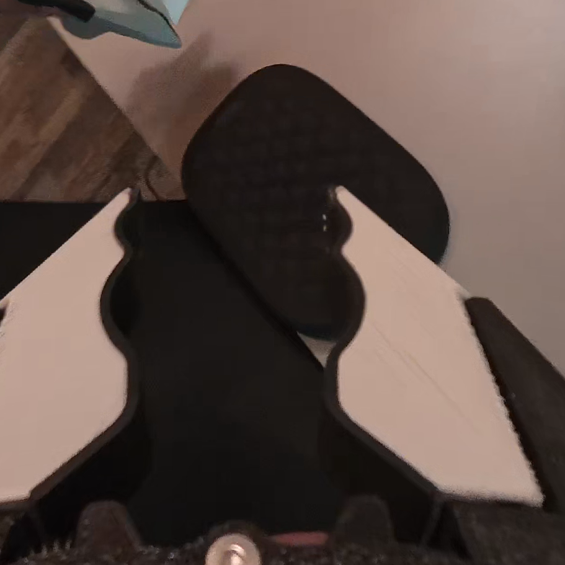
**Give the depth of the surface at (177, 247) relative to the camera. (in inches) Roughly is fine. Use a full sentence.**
The camera is separated from the surface at (177, 247) by 13 inches.

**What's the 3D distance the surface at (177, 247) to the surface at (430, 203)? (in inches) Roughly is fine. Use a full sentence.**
As the crow flies, the surface at (177, 247) to the surface at (430, 203) is 6 inches.

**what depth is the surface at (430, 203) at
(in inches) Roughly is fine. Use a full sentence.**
The picture puts the surface at (430, 203) at a depth of 11 inches.

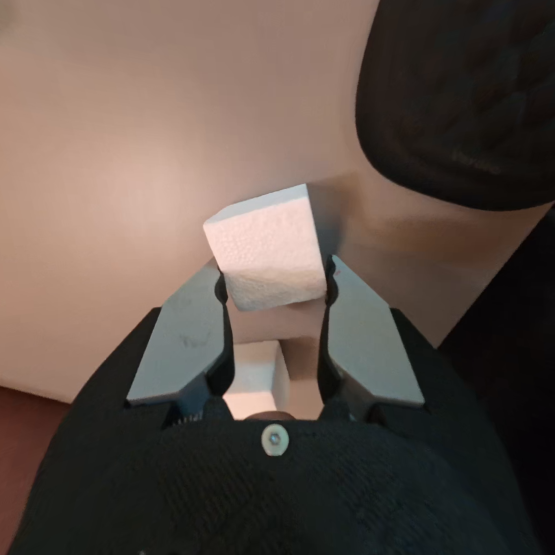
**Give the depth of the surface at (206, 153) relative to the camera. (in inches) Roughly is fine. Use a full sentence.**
The camera is separated from the surface at (206, 153) by 5 inches.

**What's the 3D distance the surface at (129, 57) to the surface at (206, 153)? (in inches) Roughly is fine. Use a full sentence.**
As the crow flies, the surface at (129, 57) to the surface at (206, 153) is 2 inches.

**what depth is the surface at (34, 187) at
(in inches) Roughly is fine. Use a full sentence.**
The picture puts the surface at (34, 187) at a depth of 6 inches.

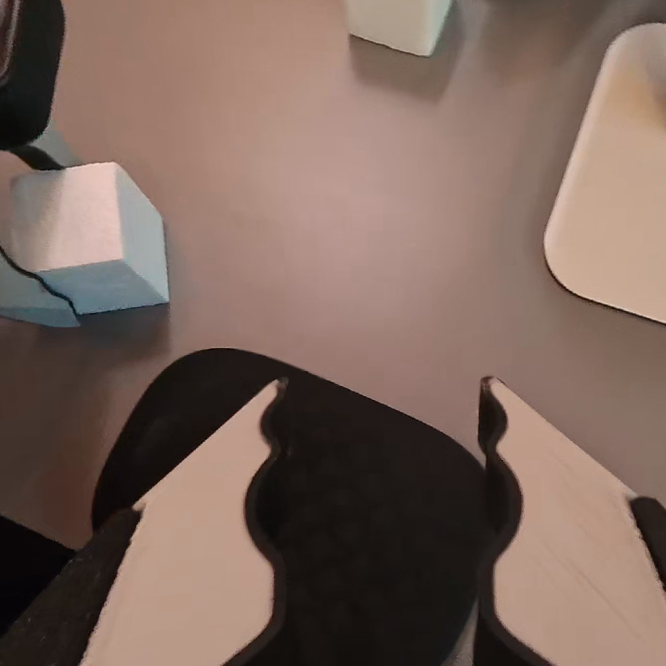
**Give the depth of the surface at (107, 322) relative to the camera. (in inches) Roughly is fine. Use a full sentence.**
The camera is separated from the surface at (107, 322) by 12 inches.

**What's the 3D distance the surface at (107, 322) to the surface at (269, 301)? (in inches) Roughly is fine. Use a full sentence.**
As the crow flies, the surface at (107, 322) to the surface at (269, 301) is 3 inches.

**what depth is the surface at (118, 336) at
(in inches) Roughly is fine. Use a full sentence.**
The picture puts the surface at (118, 336) at a depth of 12 inches.

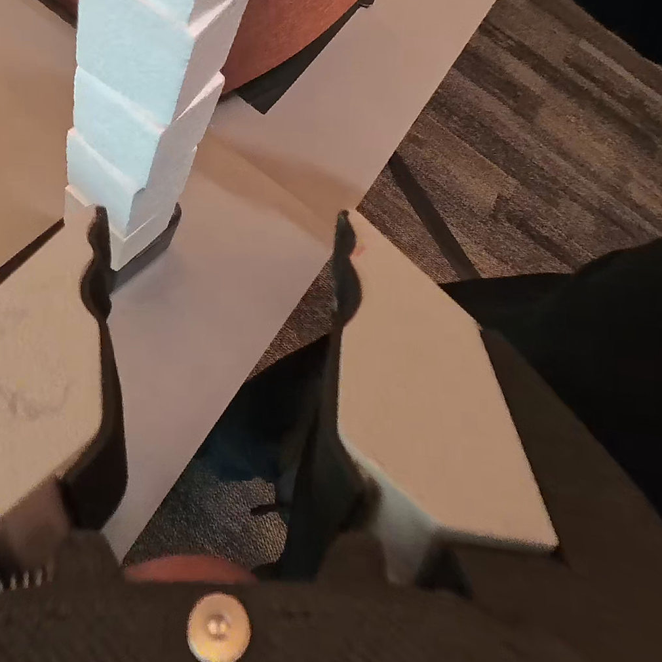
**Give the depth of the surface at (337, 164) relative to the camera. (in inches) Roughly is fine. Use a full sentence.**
The camera is separated from the surface at (337, 164) by 23 inches.

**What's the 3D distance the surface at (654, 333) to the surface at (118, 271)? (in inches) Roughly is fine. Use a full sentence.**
As the crow flies, the surface at (654, 333) to the surface at (118, 271) is 12 inches.

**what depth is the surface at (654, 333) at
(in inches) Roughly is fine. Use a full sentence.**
The picture puts the surface at (654, 333) at a depth of 11 inches.

